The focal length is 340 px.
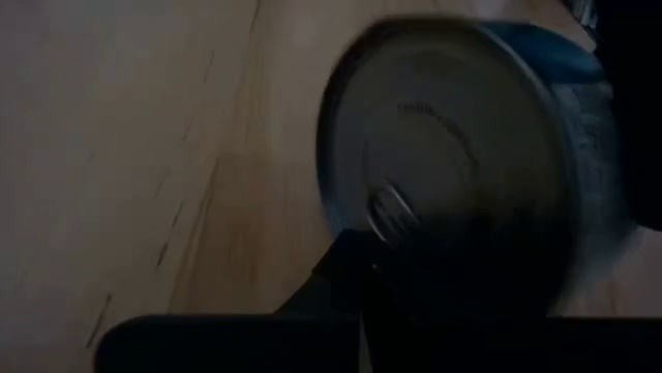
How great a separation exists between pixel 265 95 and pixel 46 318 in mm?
114

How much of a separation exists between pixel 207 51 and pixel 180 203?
88 mm

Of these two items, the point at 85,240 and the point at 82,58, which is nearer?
the point at 85,240

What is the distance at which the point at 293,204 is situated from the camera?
0.13 meters

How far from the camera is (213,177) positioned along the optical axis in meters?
0.12

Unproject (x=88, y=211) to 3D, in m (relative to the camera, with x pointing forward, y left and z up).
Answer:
(0.105, 0.078, -0.007)

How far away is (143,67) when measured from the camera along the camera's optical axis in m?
0.15

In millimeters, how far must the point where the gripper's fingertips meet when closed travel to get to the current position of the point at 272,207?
38

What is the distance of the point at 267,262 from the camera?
0.370 ft

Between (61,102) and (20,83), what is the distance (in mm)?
16

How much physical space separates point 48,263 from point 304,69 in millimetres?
136

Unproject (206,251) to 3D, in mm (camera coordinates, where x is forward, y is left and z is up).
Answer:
(109, 41, -20)

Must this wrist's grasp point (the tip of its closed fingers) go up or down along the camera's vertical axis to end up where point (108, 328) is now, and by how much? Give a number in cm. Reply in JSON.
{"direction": "down", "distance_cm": 1.8}

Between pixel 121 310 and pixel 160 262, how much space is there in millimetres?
16

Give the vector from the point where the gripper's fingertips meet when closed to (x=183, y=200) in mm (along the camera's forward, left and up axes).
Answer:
(7, 62, 15)

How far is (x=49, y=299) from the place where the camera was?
0.294 feet

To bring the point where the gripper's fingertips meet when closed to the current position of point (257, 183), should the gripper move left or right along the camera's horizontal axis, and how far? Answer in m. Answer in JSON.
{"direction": "left", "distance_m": 0.040}

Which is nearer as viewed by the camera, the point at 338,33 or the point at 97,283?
the point at 97,283

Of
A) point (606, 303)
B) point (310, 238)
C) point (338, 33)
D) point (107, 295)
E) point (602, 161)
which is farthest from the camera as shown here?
point (338, 33)

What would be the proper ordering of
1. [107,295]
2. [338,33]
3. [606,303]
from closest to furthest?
[107,295] → [606,303] → [338,33]

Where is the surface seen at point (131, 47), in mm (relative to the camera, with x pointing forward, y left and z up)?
(151, 92, 65)

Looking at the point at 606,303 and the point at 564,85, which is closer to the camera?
the point at 564,85

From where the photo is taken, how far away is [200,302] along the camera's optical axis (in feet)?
0.33

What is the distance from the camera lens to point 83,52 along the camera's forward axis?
0.14 meters

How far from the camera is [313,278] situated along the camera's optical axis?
71mm

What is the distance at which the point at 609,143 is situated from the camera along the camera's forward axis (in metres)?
0.06

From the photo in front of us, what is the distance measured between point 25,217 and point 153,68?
8.0cm
